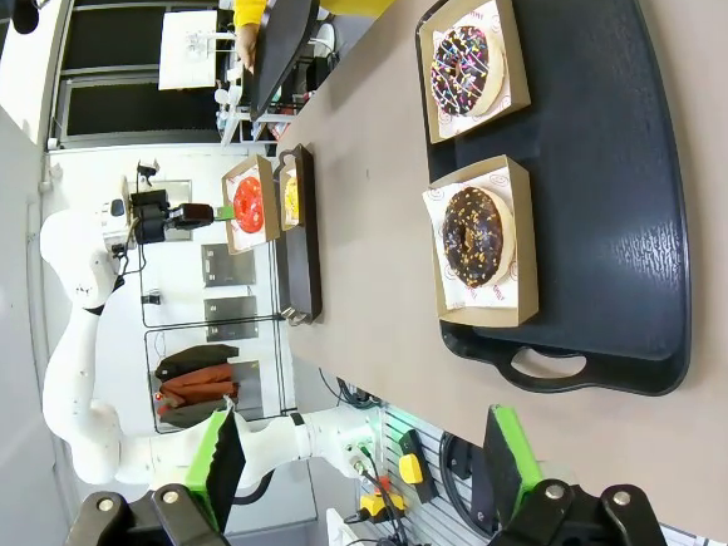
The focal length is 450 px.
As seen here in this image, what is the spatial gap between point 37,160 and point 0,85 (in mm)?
893

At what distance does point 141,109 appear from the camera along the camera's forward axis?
4.03 meters

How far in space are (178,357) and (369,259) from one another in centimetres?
385.7

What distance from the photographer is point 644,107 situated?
26.8 cm

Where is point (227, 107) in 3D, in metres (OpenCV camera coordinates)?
(-0.992, -1.226, 3.104)

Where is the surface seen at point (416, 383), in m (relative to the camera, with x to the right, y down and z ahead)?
(0.071, 0.149, 0.603)

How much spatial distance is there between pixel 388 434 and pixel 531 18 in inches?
35.00

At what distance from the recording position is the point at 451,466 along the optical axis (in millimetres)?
766

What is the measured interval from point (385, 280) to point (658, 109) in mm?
462

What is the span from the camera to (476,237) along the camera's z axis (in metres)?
0.41

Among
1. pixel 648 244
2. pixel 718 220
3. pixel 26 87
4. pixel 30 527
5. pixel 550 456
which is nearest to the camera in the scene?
pixel 718 220

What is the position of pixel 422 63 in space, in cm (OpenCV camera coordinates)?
(6.6, -23.5, 47.2)

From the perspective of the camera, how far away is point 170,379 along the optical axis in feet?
13.10

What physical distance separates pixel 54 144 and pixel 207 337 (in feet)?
8.27

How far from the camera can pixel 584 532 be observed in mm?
79

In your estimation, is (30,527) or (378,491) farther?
(30,527)

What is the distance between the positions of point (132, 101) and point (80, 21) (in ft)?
3.93

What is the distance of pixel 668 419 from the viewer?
10.40 inches

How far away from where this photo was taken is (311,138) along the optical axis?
93.8 cm

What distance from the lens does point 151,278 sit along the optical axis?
158.67 inches

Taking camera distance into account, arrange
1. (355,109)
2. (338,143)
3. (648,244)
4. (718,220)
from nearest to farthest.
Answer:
(718,220), (648,244), (355,109), (338,143)

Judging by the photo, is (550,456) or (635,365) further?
(550,456)

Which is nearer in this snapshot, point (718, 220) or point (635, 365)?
point (718, 220)
